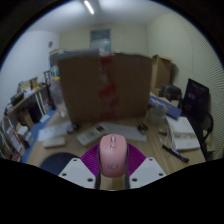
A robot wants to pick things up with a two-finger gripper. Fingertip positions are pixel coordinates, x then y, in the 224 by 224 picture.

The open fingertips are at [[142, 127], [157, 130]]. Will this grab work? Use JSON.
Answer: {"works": false, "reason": "finger_hits_object"}

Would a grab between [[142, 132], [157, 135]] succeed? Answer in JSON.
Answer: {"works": false, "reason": "finger_hits_object"}

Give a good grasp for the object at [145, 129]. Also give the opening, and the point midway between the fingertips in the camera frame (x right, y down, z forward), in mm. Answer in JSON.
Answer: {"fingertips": [[134, 127], [150, 131]], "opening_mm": 75, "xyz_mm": [138, 80, 377]}

